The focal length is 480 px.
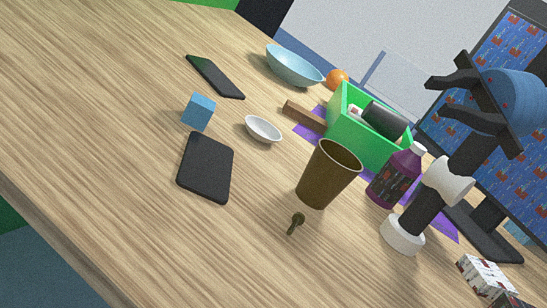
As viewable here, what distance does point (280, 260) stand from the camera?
1.991 feet

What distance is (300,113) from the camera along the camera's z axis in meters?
1.045

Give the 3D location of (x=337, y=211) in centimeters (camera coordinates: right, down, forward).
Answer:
(10.8, 9.7, 80.2)

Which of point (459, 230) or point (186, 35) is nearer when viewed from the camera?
point (459, 230)

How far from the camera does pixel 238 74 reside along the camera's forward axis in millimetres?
1111

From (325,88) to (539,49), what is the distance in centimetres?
57.0

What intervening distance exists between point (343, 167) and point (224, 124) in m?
0.243

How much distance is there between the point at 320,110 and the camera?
1.213 metres

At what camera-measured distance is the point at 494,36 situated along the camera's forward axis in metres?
1.120

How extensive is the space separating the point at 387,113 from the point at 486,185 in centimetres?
27.9

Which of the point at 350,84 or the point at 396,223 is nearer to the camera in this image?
the point at 396,223

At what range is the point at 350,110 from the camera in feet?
3.651

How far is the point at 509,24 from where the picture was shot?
1097 mm

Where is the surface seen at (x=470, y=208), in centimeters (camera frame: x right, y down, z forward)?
(47.8, 13.3, 115.9)

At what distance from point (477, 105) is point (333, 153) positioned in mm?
312

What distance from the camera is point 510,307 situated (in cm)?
74.7

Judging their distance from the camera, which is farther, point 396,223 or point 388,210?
point 388,210
